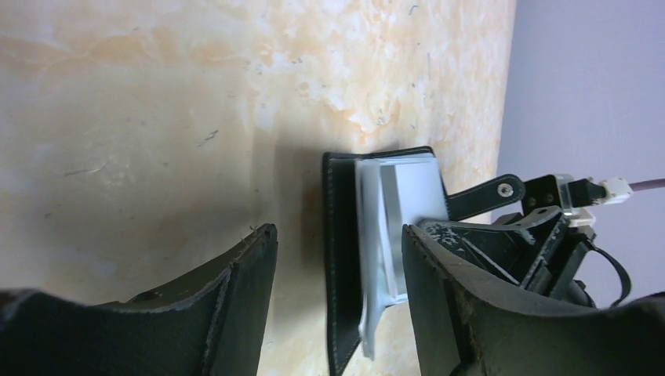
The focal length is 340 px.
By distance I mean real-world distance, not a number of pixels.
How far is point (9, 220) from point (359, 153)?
17.1cm

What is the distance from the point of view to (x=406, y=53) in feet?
0.876

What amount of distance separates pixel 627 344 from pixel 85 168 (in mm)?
127

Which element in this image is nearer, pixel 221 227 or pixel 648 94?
pixel 221 227

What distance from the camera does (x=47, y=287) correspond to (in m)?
0.096

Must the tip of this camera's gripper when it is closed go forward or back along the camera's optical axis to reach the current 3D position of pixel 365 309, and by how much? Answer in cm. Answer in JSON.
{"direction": "forward", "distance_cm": 2.0}

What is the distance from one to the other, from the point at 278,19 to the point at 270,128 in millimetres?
51

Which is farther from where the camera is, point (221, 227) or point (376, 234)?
point (376, 234)

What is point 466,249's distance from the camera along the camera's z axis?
235 millimetres

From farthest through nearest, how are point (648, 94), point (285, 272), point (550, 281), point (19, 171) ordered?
point (648, 94) > point (550, 281) > point (285, 272) > point (19, 171)

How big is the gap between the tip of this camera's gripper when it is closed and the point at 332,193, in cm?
2.7

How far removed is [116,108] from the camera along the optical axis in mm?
106

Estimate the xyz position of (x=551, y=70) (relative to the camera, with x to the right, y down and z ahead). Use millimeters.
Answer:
(392, -216, 615)

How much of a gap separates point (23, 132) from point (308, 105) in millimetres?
117

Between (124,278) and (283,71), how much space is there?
0.110m

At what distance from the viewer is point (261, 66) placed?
0.497 feet

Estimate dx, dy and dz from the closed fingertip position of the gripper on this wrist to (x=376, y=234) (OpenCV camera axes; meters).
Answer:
(0.022, 0.007, 0.046)

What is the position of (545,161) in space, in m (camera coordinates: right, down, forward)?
(0.380, -0.048, 0.616)

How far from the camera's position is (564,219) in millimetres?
253

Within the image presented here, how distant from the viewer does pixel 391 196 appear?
0.222 metres

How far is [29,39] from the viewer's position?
0.288ft

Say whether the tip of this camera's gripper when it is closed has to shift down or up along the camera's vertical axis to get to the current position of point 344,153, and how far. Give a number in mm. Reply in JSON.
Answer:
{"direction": "up", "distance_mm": 39}

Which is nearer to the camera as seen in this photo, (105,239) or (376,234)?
(105,239)

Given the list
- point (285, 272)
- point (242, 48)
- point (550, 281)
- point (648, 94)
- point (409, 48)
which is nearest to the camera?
point (242, 48)

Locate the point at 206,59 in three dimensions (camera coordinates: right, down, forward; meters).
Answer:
(-0.050, -0.049, 0.129)

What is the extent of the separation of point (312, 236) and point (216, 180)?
0.073 m

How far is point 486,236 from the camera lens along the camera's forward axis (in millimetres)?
243
